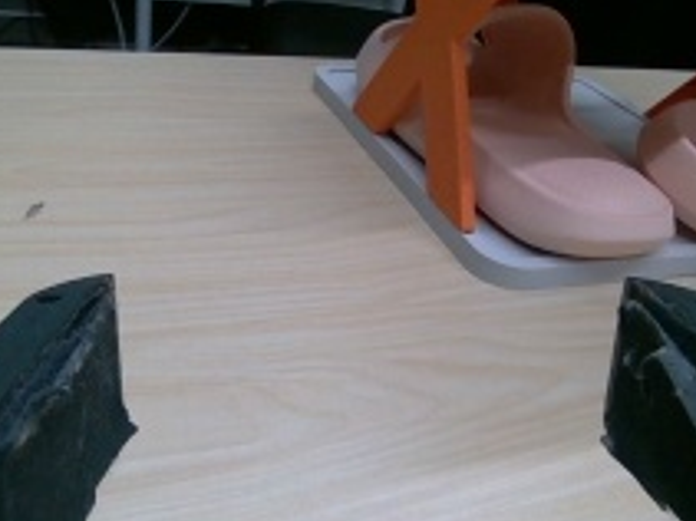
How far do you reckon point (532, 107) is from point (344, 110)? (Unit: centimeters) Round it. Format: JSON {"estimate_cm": 12}
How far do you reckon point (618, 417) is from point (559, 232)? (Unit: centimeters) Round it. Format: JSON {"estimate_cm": 24}
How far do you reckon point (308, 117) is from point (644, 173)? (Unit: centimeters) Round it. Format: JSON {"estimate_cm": 20}
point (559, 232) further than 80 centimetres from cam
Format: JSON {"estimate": false}
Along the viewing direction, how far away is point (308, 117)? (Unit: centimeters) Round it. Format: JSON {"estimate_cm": 46}
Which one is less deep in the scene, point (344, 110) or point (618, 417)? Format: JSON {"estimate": "point (618, 417)"}
